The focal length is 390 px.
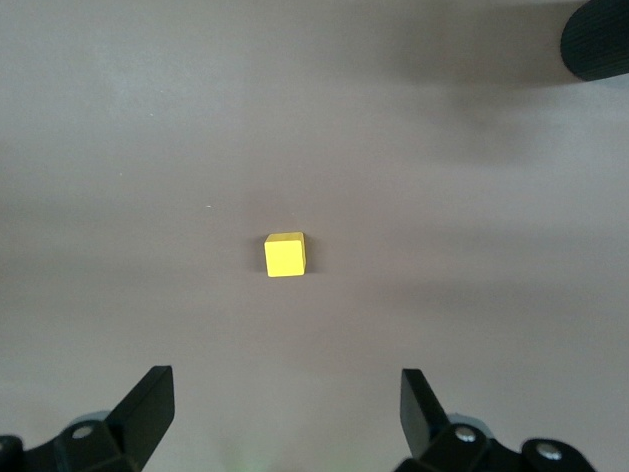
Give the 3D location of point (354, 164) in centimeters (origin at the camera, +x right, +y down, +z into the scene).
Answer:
(5.5, -9.8, 53.4)

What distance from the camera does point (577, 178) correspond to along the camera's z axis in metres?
0.53

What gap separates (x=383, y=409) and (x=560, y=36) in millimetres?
589

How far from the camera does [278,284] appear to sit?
0.58 metres

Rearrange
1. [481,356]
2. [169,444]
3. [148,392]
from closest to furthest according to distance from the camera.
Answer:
[148,392]
[481,356]
[169,444]

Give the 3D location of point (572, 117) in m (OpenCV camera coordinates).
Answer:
(0.343, -0.157, 0.508)

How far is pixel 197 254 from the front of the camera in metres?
0.57

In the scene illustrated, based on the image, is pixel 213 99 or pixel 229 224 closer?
pixel 213 99

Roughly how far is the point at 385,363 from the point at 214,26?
21.26 inches

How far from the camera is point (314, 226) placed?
557 mm

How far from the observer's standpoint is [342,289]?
0.58 meters

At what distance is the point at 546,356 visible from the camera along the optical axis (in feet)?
1.95

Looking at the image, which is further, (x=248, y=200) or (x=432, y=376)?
(x=432, y=376)

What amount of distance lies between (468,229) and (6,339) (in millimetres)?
742

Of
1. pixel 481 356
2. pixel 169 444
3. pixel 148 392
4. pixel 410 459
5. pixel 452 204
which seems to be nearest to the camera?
pixel 410 459

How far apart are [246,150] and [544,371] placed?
22.30 inches

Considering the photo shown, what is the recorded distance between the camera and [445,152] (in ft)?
1.72

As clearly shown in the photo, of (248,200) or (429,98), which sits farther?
(248,200)

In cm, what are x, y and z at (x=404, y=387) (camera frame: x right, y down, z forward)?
(3.3, 5.6, 14.2)

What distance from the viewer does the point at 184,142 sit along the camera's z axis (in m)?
0.54

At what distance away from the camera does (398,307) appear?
583mm

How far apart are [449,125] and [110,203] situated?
48.9cm

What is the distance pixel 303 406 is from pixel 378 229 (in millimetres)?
319
